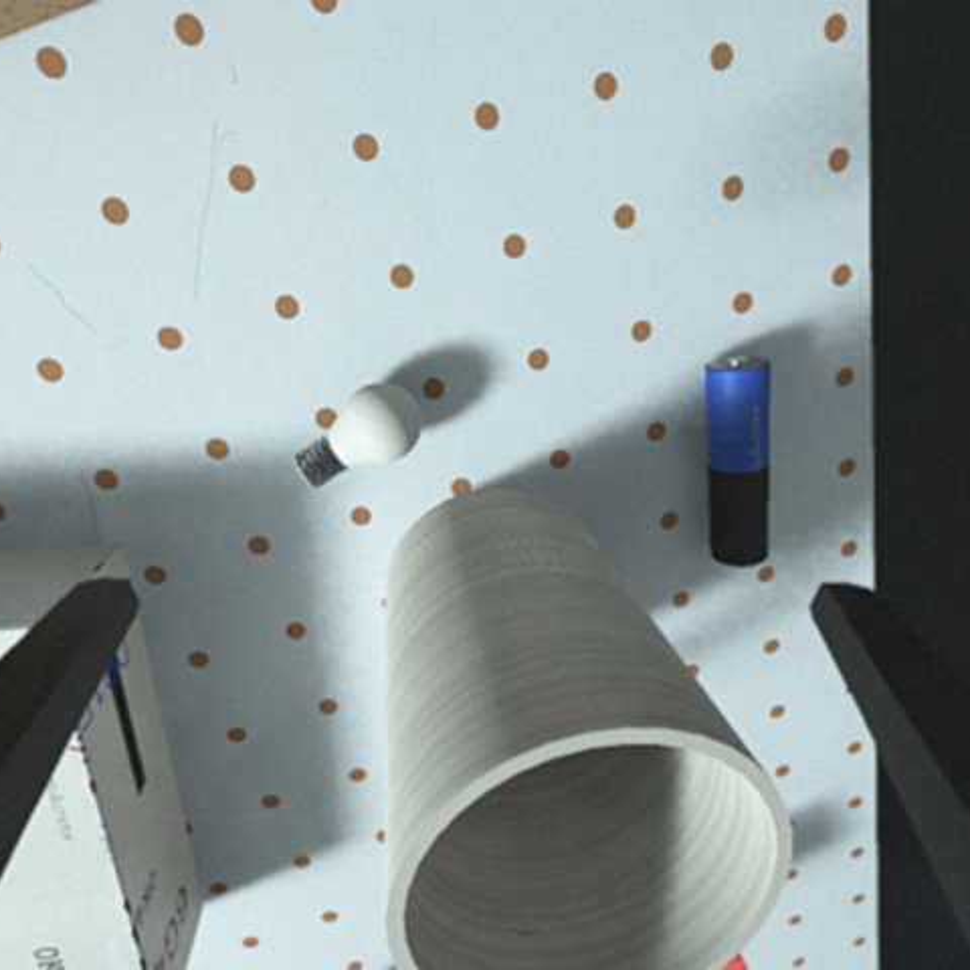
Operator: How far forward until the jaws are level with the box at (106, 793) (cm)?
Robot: 2.1 cm
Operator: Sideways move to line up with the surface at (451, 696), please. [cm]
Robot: left: 0.5 cm
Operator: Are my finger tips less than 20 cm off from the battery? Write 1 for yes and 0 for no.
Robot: 1
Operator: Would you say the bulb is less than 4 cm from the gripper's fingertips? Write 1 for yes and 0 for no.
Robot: 0
